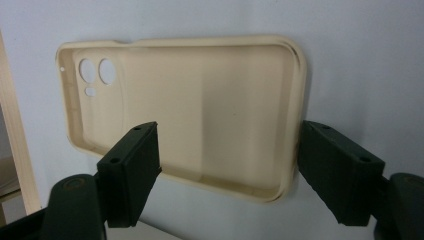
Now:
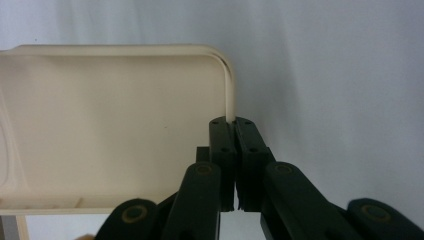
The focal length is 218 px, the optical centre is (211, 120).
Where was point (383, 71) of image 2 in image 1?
out of view
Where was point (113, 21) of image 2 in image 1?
out of view
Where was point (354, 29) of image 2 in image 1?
out of view
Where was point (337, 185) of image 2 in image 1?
out of view
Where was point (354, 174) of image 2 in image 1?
out of view
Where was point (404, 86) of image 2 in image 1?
out of view
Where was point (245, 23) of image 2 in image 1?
out of view
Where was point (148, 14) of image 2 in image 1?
out of view
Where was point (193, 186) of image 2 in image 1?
on the gripper
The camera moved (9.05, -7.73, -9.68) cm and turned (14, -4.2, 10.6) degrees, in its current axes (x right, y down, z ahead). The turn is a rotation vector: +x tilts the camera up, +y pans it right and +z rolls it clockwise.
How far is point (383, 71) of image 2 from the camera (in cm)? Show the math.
Match in image 1: out of view, so can't triangulate
Depth ≈ 11.4 cm
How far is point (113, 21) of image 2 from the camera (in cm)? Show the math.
Match in image 1: out of view, so can't triangulate
Depth ≈ 20.6 cm
